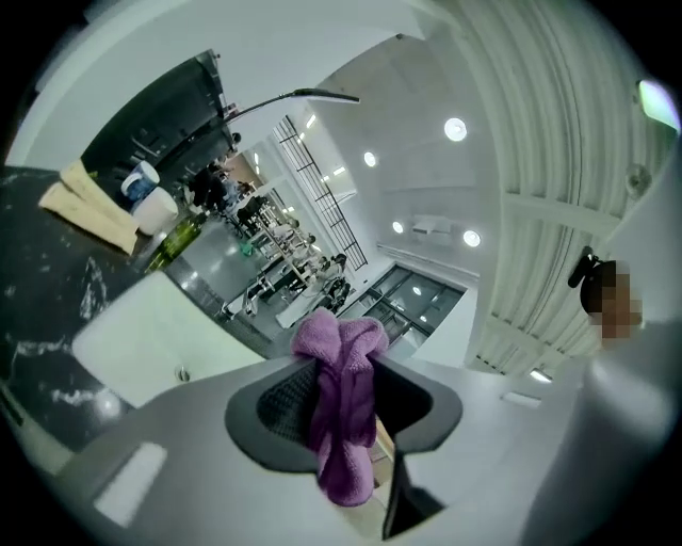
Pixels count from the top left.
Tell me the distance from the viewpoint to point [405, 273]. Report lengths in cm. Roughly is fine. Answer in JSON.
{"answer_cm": 650}

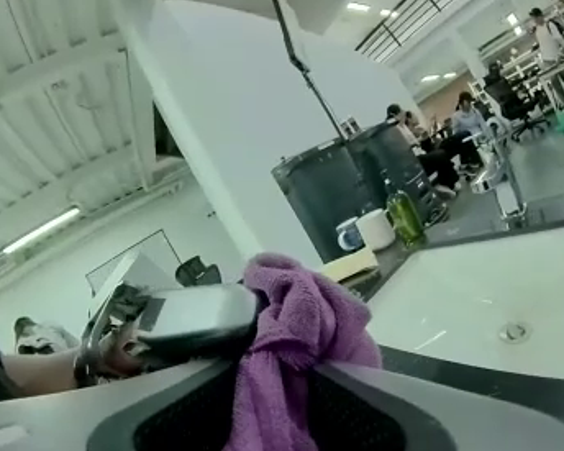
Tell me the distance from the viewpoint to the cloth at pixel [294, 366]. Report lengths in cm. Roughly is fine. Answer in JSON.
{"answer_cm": 9}

